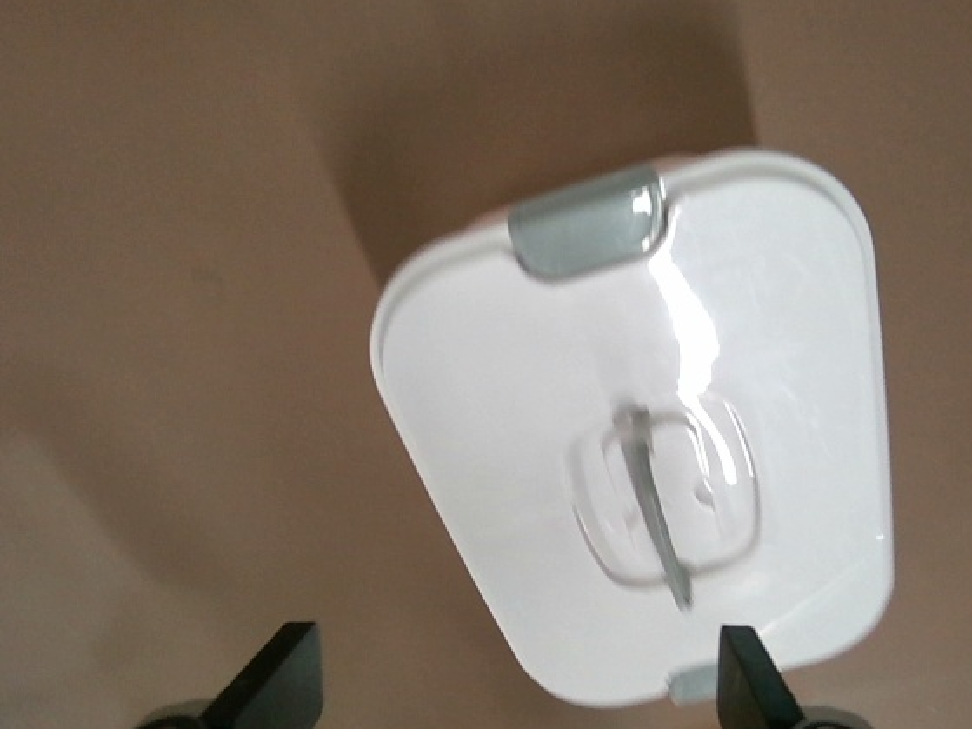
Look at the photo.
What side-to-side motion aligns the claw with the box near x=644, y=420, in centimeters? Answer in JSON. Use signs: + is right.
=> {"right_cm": 5.1}
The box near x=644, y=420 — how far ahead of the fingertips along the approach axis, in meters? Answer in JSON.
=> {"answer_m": 0.174}
